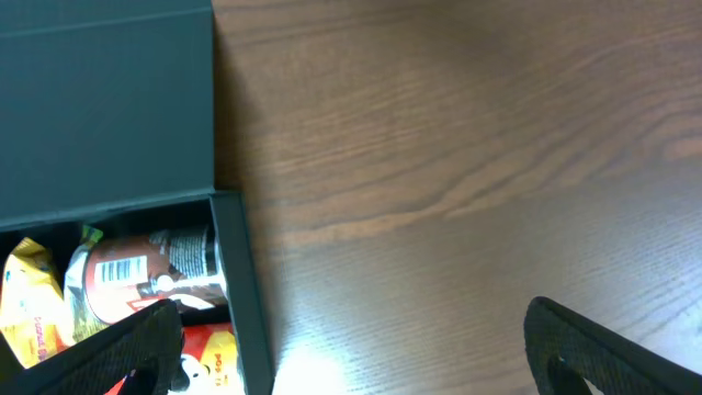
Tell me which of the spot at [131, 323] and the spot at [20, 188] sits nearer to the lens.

the spot at [131, 323]

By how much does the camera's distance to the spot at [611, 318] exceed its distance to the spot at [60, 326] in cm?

~7.7 centimetres

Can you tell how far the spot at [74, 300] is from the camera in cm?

~27.4 centimetres

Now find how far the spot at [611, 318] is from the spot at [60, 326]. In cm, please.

~49.1 centimetres

